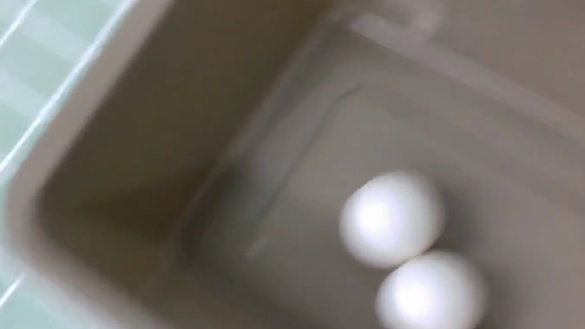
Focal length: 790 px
Operator: Tell me the distance from the viewpoint to the spot at column 548, row 92.
Robot: 14.2 inches.
Operator: Estimate how far from the lens the spot at column 547, row 79 is.
Robot: 13.9 inches.
Operator: what depth is the spot at column 301, row 275 at
Robot: 14.6 inches.
Operator: From the camera's point of view, is the spot at column 286, row 10 more than 8 inches away? (Y/N)
Robot: Y.
